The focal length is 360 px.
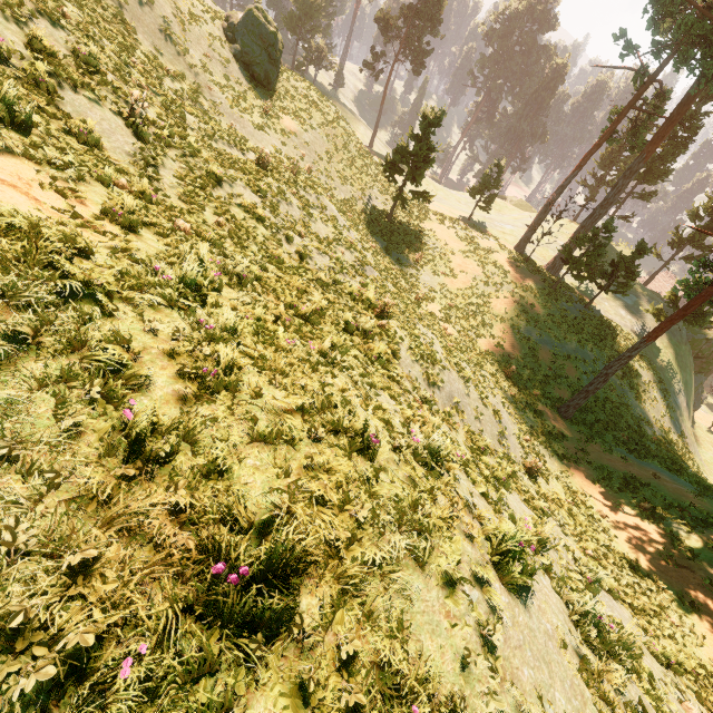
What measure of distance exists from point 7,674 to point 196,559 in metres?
0.76

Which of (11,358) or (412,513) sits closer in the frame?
(11,358)

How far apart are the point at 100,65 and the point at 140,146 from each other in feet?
9.49

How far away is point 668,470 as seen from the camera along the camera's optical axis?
19.5 metres

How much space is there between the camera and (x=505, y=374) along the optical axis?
71.4ft

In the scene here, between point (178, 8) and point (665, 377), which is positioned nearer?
point (178, 8)

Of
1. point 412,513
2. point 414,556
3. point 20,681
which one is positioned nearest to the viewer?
point 20,681

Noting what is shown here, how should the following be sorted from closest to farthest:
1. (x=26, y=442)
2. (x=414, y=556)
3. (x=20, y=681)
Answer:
(x=20, y=681) < (x=26, y=442) < (x=414, y=556)

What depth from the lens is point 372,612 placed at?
2.32 m

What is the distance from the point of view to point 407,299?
20.9m

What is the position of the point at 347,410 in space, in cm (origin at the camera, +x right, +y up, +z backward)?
(-10, -55, -361)

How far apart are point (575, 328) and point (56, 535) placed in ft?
103

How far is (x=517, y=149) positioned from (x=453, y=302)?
226 ft

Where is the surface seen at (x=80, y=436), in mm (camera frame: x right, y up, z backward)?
(-1683, -486, -2176)

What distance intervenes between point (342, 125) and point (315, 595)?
36.2m

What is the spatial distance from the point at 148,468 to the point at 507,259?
3367 cm

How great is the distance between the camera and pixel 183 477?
226cm

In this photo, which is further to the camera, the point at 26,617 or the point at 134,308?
the point at 134,308

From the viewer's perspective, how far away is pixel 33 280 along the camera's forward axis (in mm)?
2670

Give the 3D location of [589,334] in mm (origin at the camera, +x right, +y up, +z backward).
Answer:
(18024, 1678, -27531)

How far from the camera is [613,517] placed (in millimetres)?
14984

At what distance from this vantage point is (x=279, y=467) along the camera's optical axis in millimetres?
2730

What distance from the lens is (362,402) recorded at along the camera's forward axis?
477 cm
